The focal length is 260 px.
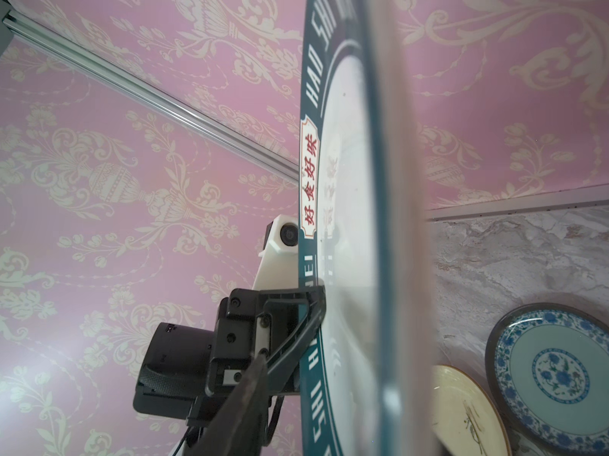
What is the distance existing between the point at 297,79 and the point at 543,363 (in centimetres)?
48.9

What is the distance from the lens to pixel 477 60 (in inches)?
9.92

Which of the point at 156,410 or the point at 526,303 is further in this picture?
the point at 526,303

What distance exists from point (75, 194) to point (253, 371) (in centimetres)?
69.0

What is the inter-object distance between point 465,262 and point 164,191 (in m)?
0.665

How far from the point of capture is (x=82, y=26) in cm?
49.2

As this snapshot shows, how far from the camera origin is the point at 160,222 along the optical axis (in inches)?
24.47

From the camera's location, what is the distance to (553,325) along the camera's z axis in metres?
0.309

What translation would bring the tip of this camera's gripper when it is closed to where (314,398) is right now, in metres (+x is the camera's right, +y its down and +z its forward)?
(0.002, 0.040, 0.049)

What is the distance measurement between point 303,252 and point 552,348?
35.4 centimetres

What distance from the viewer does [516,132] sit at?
31.0 cm

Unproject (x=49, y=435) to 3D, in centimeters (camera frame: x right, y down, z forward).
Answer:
(-50.9, 38.9, 55.0)

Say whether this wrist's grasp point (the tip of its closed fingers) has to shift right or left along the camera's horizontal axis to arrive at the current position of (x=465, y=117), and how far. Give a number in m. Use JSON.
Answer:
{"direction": "right", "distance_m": 0.208}

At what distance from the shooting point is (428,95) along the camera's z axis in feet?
1.037

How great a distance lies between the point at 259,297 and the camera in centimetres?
20.6

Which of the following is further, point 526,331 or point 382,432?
point 526,331

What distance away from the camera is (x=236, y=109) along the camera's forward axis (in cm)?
55.4

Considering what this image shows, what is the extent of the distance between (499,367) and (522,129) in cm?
29.9

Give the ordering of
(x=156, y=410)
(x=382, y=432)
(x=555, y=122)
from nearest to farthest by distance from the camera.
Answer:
(x=382, y=432), (x=156, y=410), (x=555, y=122)

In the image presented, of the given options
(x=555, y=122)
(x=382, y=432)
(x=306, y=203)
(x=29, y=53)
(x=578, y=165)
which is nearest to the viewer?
(x=382, y=432)

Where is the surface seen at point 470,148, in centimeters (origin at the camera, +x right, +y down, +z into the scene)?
(24.9, -11.2, 37.0)

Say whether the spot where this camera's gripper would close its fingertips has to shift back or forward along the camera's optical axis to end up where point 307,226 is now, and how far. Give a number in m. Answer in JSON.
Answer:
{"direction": "forward", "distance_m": 0.076}

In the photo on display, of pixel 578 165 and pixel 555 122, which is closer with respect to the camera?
pixel 555 122

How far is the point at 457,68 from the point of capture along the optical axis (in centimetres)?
26.9

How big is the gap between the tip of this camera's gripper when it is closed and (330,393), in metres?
0.053

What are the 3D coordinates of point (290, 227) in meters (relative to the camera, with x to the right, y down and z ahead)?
(-0.012, -0.001, 0.249)

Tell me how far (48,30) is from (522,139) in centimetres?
88.4
